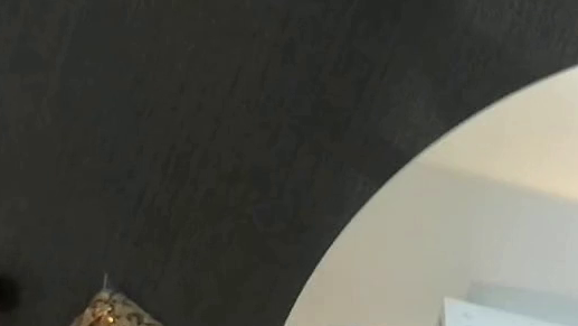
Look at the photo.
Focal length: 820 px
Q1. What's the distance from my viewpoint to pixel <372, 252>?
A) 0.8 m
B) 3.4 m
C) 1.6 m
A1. A)

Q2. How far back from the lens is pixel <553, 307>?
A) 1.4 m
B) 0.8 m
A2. B)

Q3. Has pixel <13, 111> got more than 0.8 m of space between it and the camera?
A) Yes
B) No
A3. A)

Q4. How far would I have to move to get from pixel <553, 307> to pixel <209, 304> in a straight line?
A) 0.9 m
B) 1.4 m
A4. A)

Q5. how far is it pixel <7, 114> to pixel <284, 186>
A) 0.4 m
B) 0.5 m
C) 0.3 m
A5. B)

